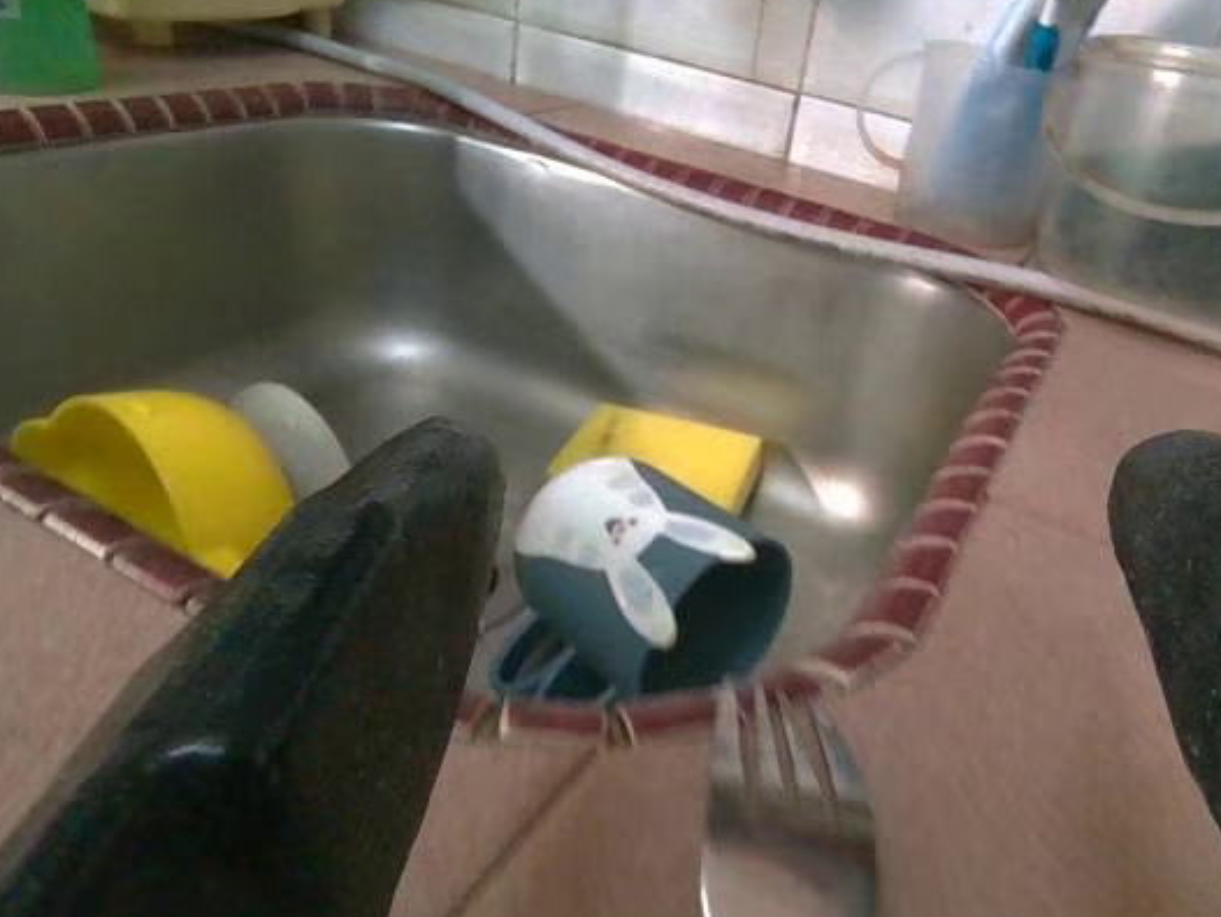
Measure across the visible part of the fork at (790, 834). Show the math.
True size ~ 2.5 cm
Edge pixels: (706, 834), (873, 834)
Size in the image = 873 - 706 = 167 px
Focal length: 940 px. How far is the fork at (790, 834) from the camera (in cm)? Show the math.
Depth = focal length * true size / size in the image = 940 * 2.5 / 167 = 14.1 cm
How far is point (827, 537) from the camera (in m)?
0.44
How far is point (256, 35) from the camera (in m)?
0.54
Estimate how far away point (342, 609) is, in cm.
6.5
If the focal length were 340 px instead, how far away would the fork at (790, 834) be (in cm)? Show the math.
Depth = focal length * true size / size in the image = 340 * 2.5 / 167 = 5.1 cm
